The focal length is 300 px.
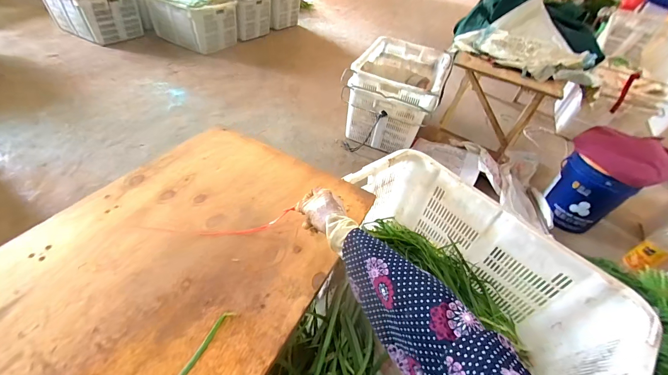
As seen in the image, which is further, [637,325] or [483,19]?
[483,19]

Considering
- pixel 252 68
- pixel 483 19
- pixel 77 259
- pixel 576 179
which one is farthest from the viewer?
pixel 252 68

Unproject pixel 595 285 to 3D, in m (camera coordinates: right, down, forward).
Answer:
(0.600, 0.226, 0.690)

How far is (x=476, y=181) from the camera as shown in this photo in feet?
5.498

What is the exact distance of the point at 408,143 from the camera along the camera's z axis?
1.722 metres

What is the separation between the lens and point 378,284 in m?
0.383

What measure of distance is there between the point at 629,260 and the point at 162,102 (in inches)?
105.30

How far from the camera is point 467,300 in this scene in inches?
33.51

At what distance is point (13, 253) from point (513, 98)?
2893 mm

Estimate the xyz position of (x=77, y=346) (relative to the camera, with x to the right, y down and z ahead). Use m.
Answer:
(-0.331, 0.205, 0.389)

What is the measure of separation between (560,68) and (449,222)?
0.893 m

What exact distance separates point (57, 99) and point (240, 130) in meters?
1.181

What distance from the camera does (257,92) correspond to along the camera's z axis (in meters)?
2.182

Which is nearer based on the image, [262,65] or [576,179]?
[576,179]

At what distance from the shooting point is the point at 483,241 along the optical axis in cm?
85.0

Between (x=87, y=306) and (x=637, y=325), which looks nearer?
(x=87, y=306)

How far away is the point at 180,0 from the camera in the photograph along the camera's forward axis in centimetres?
230.9

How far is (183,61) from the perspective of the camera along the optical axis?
2.372 meters

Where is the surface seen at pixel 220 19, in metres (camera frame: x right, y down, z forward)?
(-0.918, -1.360, 2.431)

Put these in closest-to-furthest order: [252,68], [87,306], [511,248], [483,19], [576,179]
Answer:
[87,306] → [511,248] → [576,179] → [483,19] → [252,68]

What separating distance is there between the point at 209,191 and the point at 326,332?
35.5 cm

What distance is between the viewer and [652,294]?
119.4cm

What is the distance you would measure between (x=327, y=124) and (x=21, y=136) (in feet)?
5.494
